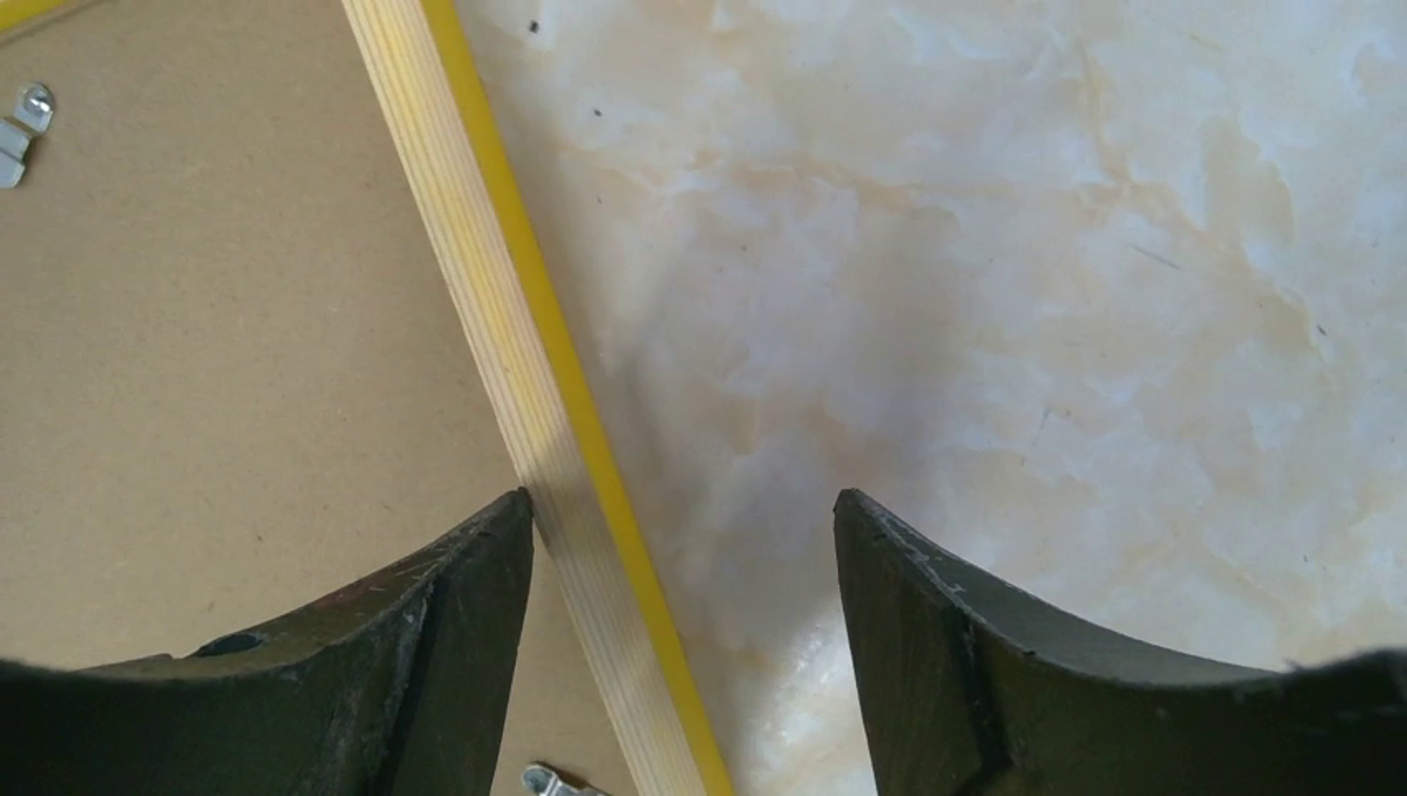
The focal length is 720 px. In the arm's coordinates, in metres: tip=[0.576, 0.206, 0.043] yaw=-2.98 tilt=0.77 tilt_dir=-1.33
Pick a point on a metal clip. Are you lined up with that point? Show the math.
Metal clip: at (32, 123)
Going straight down, the gripper lands at: (690, 486)
Offset right in the image ~ -0.143 m
Offset up in the image ~ 0.080 m
Image right, in the arm's axes = (cos(yaw), sin(yaw)) = (cos(-2.98), sin(-2.98)) = (-0.987, -0.161)
Image up, in the arm's axes = (-sin(yaw), cos(yaw)) = (0.161, -0.987)
Move = offset right * image right + offset up * image up = -0.143 * (-0.987, -0.161) + 0.080 * (0.161, -0.987) = (0.154, -0.056) m
Target = tip + move = (0.576, 0.206) + (0.154, -0.056) = (0.730, 0.150) m
Length of the move = sqrt(0.154**2 + (-0.056)**2) = 0.164 m
Lined up (within 0.02 m)? 0.164 >= 0.02, so no
